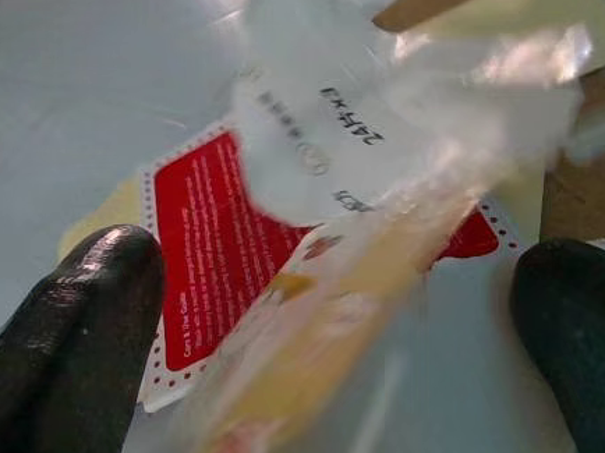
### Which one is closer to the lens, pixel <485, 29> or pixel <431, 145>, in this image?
pixel <431, 145>

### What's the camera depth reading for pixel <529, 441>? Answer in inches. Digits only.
3.5

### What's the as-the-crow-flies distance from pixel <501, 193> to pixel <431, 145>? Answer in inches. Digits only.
0.8

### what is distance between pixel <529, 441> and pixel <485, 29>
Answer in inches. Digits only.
4.3

